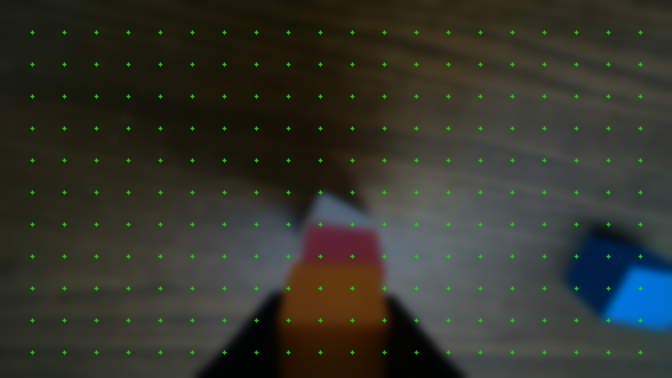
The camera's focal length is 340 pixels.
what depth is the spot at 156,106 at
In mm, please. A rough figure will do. 141
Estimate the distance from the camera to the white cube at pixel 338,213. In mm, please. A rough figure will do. 140
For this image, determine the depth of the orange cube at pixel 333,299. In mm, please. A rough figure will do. 86
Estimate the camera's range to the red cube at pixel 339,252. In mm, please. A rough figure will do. 113
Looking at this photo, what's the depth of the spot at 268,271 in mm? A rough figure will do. 164
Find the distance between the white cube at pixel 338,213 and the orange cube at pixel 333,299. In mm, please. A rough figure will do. 57
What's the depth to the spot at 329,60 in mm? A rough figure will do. 132
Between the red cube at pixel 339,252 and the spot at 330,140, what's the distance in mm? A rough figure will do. 51
